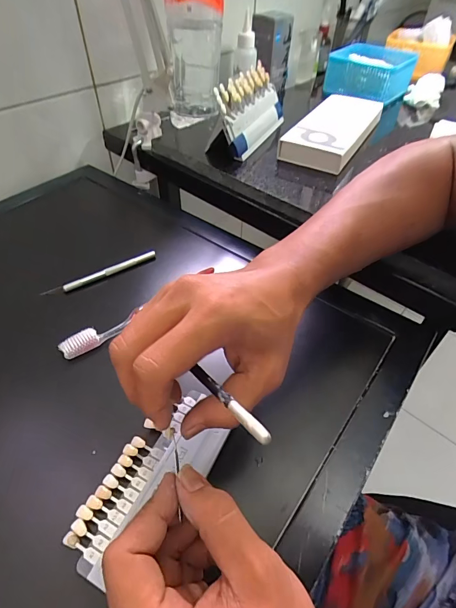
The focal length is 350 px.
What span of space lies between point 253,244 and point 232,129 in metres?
0.152

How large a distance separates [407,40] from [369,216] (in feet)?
2.287

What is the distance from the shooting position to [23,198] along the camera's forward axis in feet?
1.780

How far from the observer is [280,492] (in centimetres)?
49.2

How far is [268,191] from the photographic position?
17.36 inches

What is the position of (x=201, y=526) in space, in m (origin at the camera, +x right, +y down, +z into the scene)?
(-0.014, 0.120, 0.190)

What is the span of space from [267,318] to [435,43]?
817 mm

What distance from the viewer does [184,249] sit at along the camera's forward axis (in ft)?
1.554

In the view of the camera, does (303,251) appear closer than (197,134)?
Yes

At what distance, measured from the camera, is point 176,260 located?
1.536ft

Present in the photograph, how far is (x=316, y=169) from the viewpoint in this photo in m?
0.487

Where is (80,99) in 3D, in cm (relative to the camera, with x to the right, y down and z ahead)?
(-22.8, -31.8, 54.8)

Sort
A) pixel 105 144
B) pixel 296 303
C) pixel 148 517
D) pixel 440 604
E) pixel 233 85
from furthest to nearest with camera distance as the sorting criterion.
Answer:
pixel 105 144 → pixel 233 85 → pixel 440 604 → pixel 296 303 → pixel 148 517

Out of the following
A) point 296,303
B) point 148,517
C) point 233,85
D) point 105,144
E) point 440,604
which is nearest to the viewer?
point 148,517

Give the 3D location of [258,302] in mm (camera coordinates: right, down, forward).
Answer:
(19, -1, 221)

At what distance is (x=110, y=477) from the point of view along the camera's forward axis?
270mm

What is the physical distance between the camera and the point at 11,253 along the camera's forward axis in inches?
20.40

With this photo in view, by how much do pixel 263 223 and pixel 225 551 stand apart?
36.4cm

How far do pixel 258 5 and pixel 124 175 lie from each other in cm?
36.2

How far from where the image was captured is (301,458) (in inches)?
20.16

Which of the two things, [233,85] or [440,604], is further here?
[233,85]

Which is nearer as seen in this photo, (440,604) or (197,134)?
(440,604)

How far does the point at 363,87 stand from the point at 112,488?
710 millimetres
